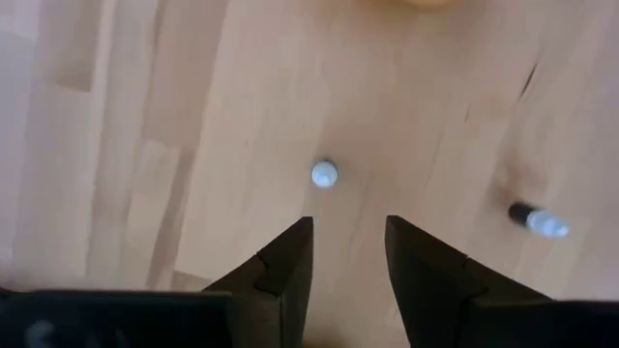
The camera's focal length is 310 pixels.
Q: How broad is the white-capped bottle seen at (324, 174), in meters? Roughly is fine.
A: From the image, the width of the white-capped bottle seen at (324, 174) is estimated at 0.02 meters.
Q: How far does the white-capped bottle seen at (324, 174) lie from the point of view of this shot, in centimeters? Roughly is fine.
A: From the viewpoint of this photo, the white-capped bottle seen at (324, 174) is 24 centimeters away.
